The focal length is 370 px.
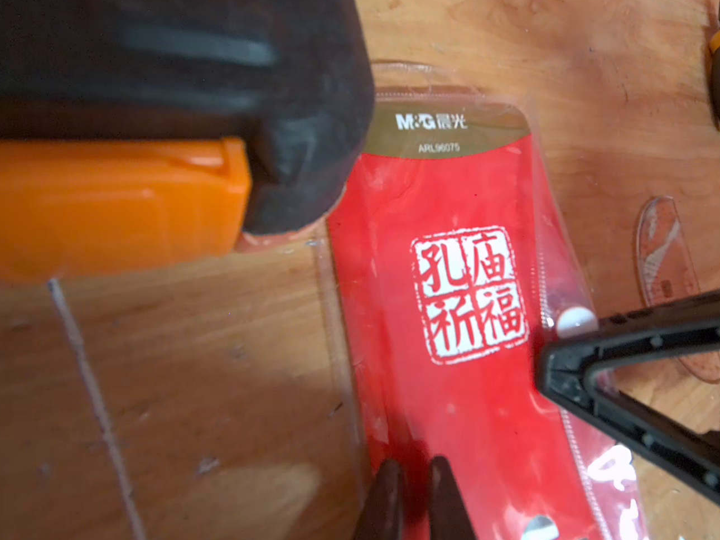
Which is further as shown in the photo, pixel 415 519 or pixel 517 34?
pixel 517 34

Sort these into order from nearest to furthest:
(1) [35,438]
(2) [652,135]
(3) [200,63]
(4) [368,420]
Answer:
(3) [200,63] → (1) [35,438] → (4) [368,420] → (2) [652,135]

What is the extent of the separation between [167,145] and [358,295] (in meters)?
0.066

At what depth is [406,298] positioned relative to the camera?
0.368 feet

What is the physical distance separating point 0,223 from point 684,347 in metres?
0.155

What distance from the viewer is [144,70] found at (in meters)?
0.047

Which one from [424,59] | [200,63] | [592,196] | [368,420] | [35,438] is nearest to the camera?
[200,63]

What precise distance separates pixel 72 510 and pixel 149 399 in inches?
0.81

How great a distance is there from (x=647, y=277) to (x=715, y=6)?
357mm

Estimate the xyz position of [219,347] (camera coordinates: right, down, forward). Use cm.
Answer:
(-3.2, 1.7, 9.5)

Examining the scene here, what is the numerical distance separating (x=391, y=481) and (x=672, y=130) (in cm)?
27.4

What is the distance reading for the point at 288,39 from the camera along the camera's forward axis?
2.20 inches

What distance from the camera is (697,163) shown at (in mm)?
225

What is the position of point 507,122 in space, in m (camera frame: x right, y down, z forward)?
(0.062, -0.058, 0.149)

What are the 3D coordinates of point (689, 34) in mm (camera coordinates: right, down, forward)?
(275, -185, 274)

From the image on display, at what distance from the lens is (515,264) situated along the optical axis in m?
0.128

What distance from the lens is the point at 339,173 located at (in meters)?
0.064

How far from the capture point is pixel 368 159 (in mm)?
117

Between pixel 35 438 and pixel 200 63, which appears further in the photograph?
pixel 35 438

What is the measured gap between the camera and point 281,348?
0.100 meters

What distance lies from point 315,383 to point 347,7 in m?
0.079

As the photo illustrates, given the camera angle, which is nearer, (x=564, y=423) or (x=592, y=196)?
(x=564, y=423)

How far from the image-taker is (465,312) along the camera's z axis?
0.385 ft
